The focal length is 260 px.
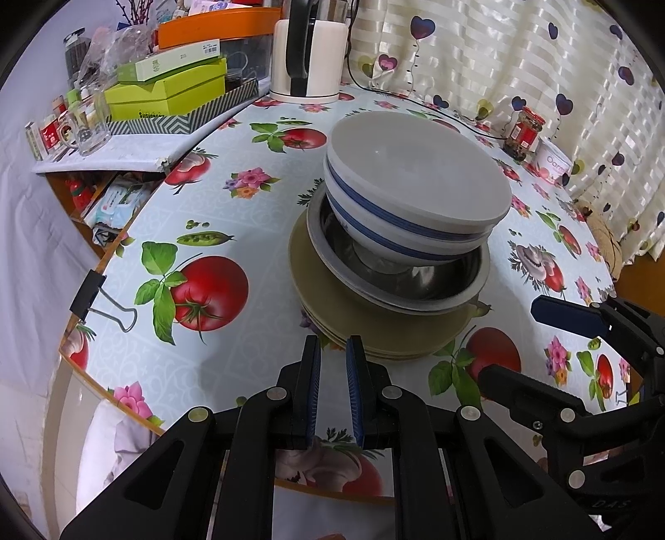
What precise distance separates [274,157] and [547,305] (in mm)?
314

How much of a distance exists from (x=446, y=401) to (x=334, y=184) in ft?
0.538

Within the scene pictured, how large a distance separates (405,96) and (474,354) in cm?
64.4

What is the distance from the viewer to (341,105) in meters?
0.412

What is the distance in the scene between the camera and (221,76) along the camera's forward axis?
1.095ft

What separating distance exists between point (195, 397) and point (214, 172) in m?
0.243

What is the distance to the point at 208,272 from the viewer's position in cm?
19.3

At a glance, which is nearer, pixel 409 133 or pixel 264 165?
pixel 409 133

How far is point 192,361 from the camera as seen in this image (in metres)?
0.155

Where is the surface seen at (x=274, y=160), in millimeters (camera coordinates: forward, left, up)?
(282, 68, 145)

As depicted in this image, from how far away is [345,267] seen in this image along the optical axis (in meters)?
0.135

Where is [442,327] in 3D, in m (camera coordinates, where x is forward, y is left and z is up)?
(0.154, -0.072, -0.032)

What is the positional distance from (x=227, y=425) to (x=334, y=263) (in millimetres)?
95

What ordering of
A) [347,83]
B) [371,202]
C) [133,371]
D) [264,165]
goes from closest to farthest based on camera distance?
[371,202], [133,371], [264,165], [347,83]

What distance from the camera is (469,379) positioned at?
16.9 cm

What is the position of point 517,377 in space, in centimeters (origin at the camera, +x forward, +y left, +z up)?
(8.1, -7.9, -4.2)

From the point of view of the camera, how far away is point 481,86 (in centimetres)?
42.6

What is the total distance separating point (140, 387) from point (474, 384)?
255 millimetres

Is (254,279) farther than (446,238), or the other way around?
(254,279)

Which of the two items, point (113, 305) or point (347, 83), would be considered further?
point (347, 83)

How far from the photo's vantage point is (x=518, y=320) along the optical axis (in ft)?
0.666

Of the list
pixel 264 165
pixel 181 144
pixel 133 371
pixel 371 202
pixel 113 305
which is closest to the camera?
pixel 371 202

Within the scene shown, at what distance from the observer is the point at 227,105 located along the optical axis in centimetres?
36.0
